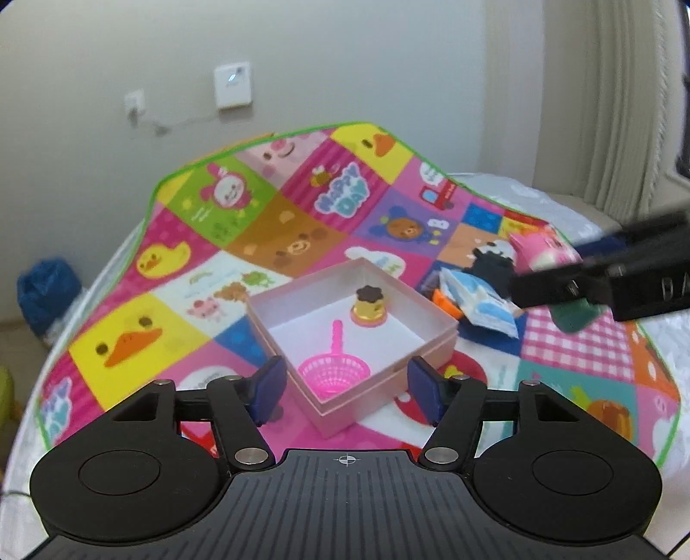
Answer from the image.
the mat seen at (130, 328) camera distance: 42.0 cm
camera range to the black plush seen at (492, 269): 48.6 cm
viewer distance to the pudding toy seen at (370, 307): 45.3 cm
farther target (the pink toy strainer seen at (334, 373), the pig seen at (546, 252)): the pink toy strainer
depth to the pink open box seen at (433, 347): 35.9 cm
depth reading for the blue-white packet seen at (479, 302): 41.8 cm
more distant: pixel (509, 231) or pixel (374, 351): pixel (509, 231)
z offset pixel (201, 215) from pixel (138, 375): 32.5 cm
